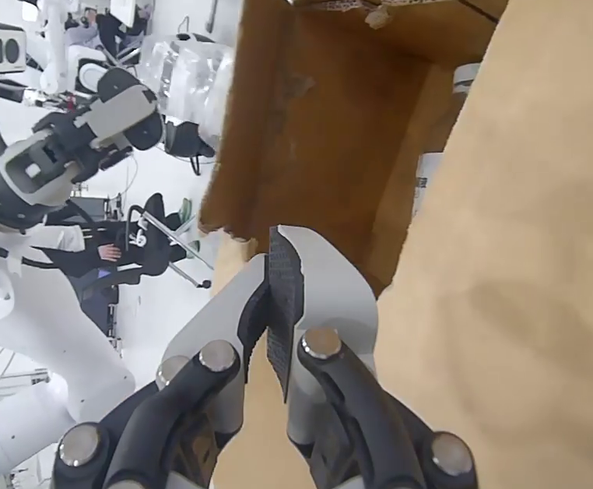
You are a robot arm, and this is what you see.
How far into the scene is point (471,477), counting from the camera? [centimeters] Digits only.
6.5
I'd like to know the distance between point (549,312) and point (410,277). [centimeters] Digits only.
5.6
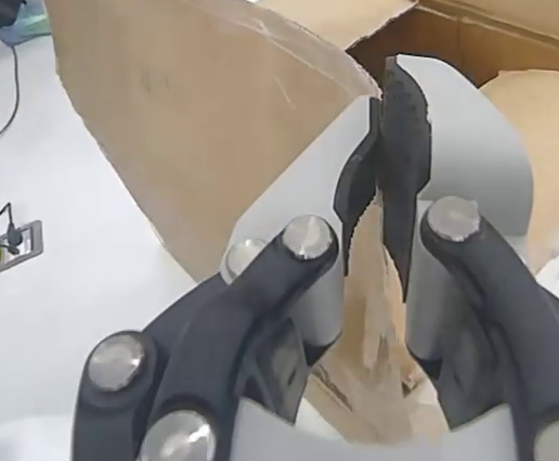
How far into the scene is point (230,449), counting from the camera? [centimeters] Digits only.
6.7
I'd like to know the distance between point (451,47) and point (230,449). [centimeters] Digits only.
36.6
